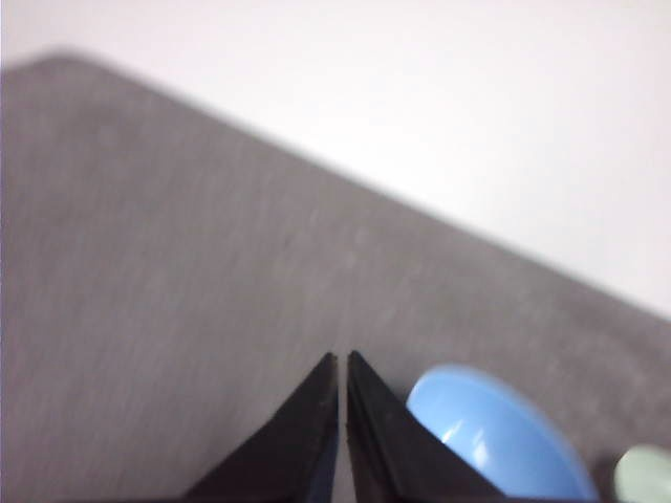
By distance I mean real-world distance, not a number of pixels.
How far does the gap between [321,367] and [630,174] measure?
805mm

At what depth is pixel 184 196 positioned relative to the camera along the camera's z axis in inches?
19.09

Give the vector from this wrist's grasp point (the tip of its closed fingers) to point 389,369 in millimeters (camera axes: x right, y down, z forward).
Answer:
(38, 71, 284)

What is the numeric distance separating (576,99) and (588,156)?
0.320ft

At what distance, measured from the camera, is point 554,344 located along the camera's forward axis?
597 millimetres

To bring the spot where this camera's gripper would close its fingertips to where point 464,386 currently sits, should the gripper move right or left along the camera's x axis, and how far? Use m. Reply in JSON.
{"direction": "right", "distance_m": 0.090}

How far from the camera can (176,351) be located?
31.8 centimetres

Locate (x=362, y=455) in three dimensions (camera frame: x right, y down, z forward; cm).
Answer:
(0.4, 4.0, 9.5)

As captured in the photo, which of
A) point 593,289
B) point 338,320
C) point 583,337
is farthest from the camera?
point 593,289

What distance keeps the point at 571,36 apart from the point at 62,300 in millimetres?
680

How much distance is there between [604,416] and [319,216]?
0.389 metres

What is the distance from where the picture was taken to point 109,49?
0.647 meters

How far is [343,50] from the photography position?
65.3cm

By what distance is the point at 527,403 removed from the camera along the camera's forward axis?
0.461 metres

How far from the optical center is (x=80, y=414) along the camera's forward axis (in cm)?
25.4

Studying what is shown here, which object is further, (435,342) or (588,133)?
(588,133)

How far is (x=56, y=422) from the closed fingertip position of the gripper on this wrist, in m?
0.200

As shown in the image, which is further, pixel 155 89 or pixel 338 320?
pixel 155 89

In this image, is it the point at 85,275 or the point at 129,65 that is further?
the point at 129,65

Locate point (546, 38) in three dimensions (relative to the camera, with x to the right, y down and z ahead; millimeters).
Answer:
(276, -291, 651)

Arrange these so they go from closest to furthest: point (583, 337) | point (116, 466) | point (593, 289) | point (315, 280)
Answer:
point (116, 466)
point (315, 280)
point (583, 337)
point (593, 289)

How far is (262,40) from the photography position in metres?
0.644

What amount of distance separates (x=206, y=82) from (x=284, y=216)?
0.861ft

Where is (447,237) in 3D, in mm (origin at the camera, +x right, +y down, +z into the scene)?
(163, -23, 747)

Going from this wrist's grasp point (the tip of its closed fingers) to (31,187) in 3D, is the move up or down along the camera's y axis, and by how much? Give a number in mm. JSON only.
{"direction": "up", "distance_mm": 83}

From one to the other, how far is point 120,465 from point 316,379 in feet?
0.631

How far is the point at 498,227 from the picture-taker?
0.803 m
